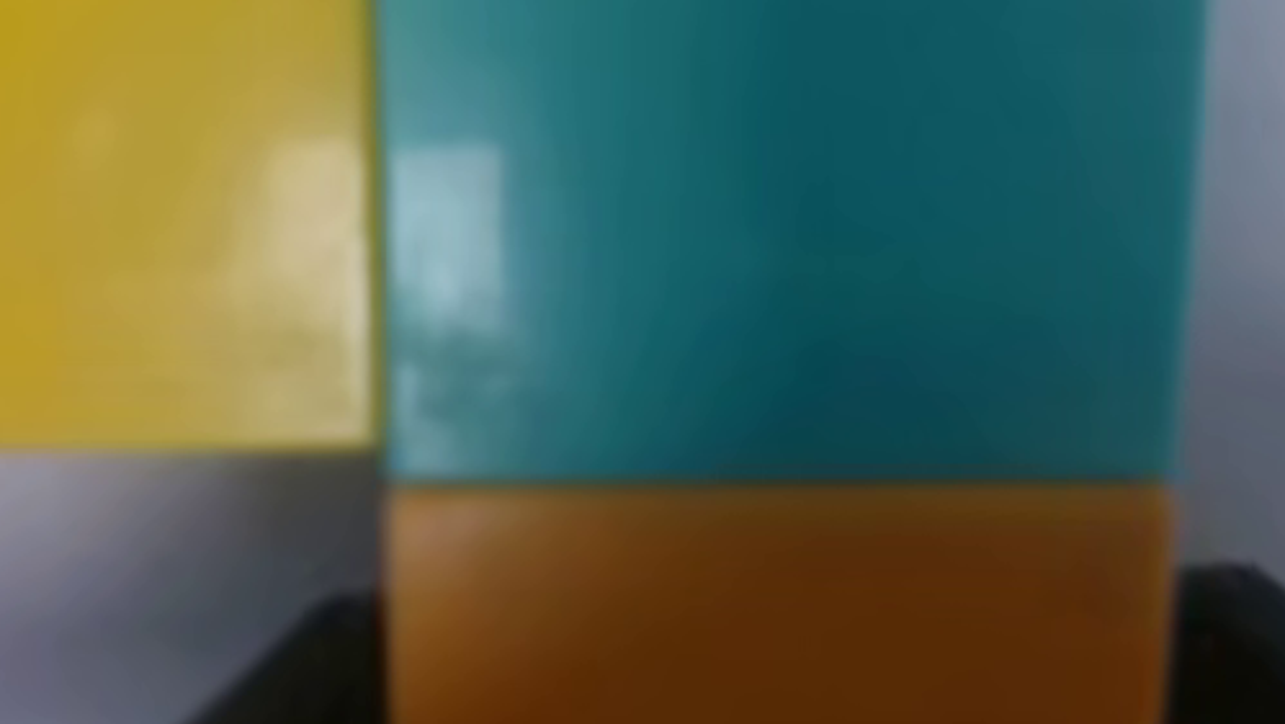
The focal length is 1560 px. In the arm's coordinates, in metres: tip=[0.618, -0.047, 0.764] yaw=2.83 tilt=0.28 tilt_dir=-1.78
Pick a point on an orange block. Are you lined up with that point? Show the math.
Orange block: pixel (781, 676)
Spot straight below the gripper: (754, 655)
Offset right in the image ≈ 0.001 m
Offset up in the image ≈ 0.008 m
Image right, in the arm's axes = (cos(yaw), sin(yaw)) = (cos(2.83), sin(2.83)) = (-0.952, 0.307)
Image up, in the arm's axes = (-sin(yaw), cos(yaw)) = (-0.307, -0.952)
Move = offset right × image right + offset up × image up = 0.001 × (-0.952, 0.307) + 0.008 × (-0.307, -0.952) = (-0.003, -0.007) m
New position = tip + move = (0.618, -0.047) + (-0.003, -0.007) = (0.615, -0.054) m
Distance to move = √((-0.003)² + (-0.007)²) = 0.008 m
Lined up (within 0.02 m)? 0.008 < 0.02, so yes
